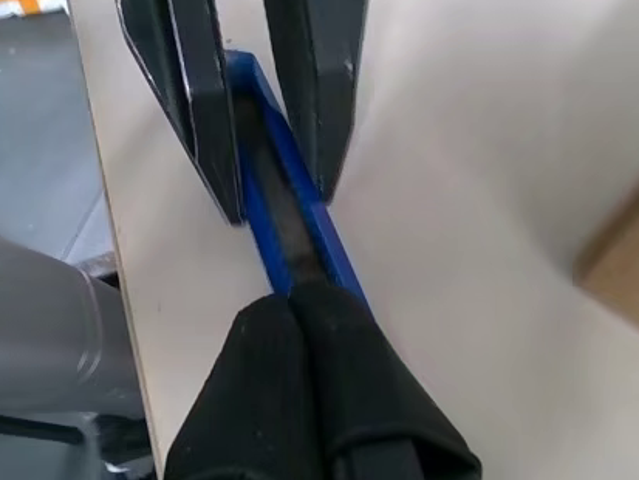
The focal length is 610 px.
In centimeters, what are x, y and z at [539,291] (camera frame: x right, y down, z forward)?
(4.0, 1.0, 11.6)

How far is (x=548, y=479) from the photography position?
0.329ft

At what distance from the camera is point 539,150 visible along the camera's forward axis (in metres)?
0.132

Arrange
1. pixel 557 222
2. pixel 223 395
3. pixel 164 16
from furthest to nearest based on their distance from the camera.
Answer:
1. pixel 557 222
2. pixel 164 16
3. pixel 223 395

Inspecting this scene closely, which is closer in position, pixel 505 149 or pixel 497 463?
pixel 497 463

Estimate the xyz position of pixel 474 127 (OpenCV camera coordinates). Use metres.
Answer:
(0.033, -0.024, 0.136)

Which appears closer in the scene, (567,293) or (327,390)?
(327,390)

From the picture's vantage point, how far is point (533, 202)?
126 millimetres

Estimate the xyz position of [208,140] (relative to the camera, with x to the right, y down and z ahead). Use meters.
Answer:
(-0.019, -0.017, 0.103)

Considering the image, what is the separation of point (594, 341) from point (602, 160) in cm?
4.0

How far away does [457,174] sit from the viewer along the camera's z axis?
13.0cm

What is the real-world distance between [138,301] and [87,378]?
0.874ft

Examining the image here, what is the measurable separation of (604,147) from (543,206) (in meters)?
0.020

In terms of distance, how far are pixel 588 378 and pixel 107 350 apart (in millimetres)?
308

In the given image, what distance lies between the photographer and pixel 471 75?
14.3cm

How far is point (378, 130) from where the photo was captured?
136 millimetres

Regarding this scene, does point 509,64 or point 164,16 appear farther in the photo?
point 509,64

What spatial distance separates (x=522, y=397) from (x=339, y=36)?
69mm

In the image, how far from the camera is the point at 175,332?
0.373ft

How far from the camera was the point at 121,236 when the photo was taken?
125mm

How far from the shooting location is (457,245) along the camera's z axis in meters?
0.121

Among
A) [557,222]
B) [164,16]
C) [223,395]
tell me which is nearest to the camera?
[223,395]
